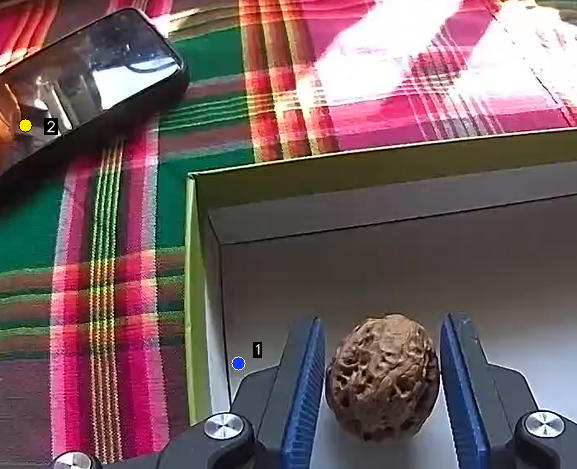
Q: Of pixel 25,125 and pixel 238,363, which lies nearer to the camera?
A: pixel 238,363
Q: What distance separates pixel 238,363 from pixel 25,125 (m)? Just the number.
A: 0.132
